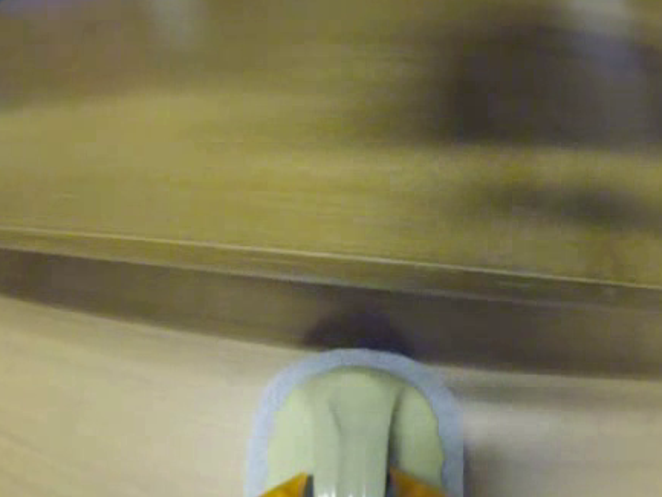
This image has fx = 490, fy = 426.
Prompt: Quick check: how far is the surface at (535, 52) from the surface at (626, 64) (mm)? Number only.
Response: 27

Prompt: The point at (341, 109) is how far from the surface at (165, 94) (mm)? Number only.
Response: 52

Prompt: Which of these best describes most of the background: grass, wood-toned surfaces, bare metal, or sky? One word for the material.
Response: wood

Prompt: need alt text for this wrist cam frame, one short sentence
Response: A motion-blurred wrist camera view of tan and brown surfaces with a dark shadowy patch at the upper right.

Prompt: So how far away from us is the surface at (25, 205) in this picture (mm)? Number only.
Response: 113

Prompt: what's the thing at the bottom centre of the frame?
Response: pale rounded gripper part with orange tips

Prompt: Does the point at (341, 109) sit beyond the 90 millimeters mark from the camera? Write 1 for yes and 0 for no.
Response: 1

